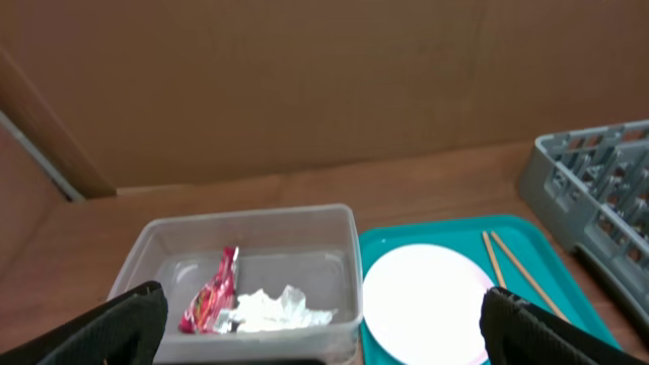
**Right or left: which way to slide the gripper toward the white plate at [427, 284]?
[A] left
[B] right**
B

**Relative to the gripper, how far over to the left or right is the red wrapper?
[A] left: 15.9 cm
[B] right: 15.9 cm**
A

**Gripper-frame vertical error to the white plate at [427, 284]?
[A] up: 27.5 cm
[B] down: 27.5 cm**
B

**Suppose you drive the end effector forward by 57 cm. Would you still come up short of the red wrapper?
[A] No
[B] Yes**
A

